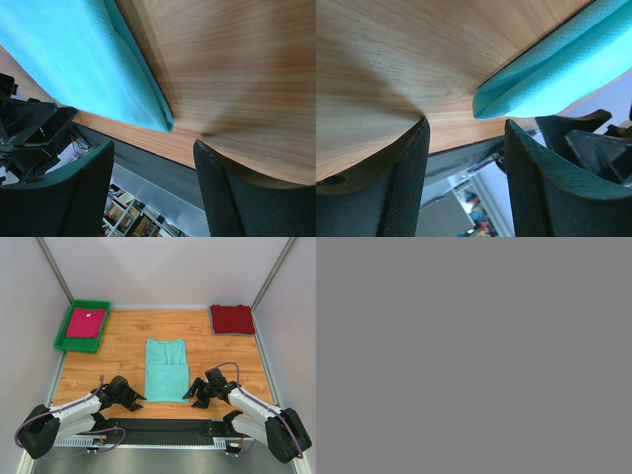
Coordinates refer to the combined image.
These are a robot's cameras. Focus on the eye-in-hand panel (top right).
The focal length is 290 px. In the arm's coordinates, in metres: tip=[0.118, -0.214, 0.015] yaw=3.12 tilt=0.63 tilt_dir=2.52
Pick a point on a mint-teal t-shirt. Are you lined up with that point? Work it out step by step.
Mint-teal t-shirt: pixel (579, 60)
Where the gripper would land, going straight down: (453, 104)
Error right in the picture ≈ 0.057 m
Error up in the picture ≈ 0.027 m
Picture right, in the arm's axes = (cos(yaw), sin(yaw)) = (cos(3.12), sin(3.12)) = (-1.000, 0.022)
Picture up, in the arm's axes = (-sin(yaw), cos(yaw)) = (-0.022, -1.000)
Move = error right · picture right + error up · picture up = 0.057 · (-1.000, 0.022) + 0.027 · (-0.022, -1.000) = (-0.058, -0.026) m
New position = tip + move = (0.118, -0.214) + (-0.058, -0.026) = (0.060, -0.240) m
Distance to move = √((-0.058)² + (-0.026)²) = 0.064 m
Lined up (within 0.02 m)? 0.064 ≥ 0.02, so no
